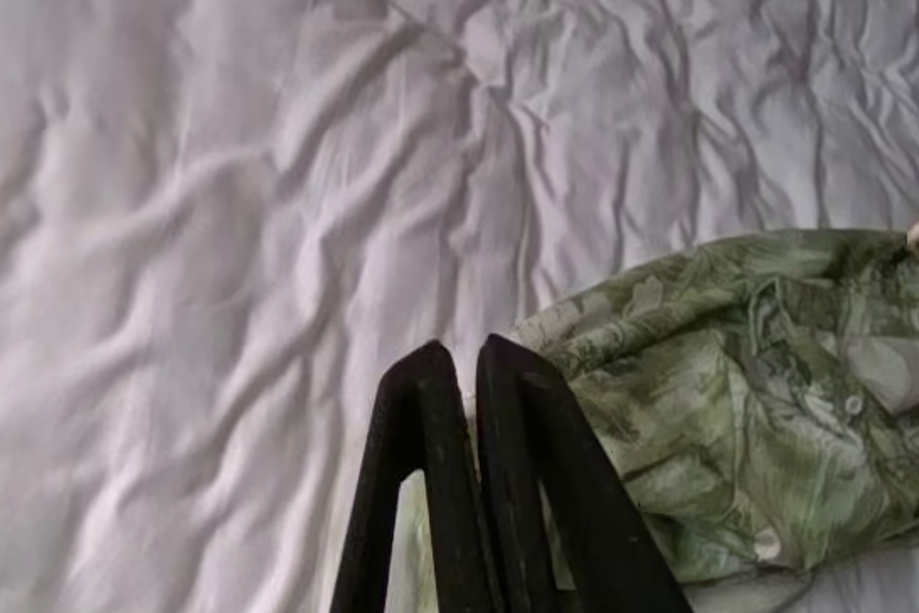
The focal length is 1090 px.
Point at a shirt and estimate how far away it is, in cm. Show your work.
Pixel: (808, 396)
Opposite edges: (760, 234), (876, 545)
Apparent size = √((876 − 760)² + (545 − 234)²) = 332 px
True size ≈ 22.4 cm
Distance from the camera = focal length × true size / apparent size = 1090 × 22.4 / 332 = 73.5 cm
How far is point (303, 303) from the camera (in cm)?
61.0
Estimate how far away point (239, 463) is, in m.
0.567
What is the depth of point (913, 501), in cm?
68.9
